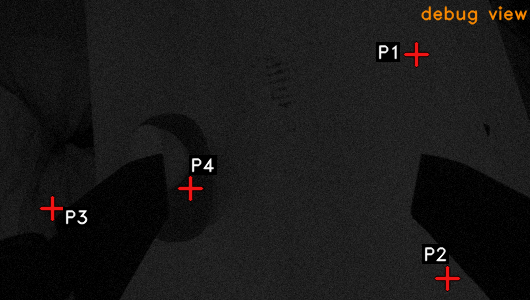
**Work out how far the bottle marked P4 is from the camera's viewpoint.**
Around 6.3 inches.

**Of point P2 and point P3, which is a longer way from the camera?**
Point P3 is deeper.

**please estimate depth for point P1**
I'd estimate 14.8 inches.

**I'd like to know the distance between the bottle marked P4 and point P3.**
About 15.0 inches, straight-line.

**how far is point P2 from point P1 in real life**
Estimated: 11.6 inches.

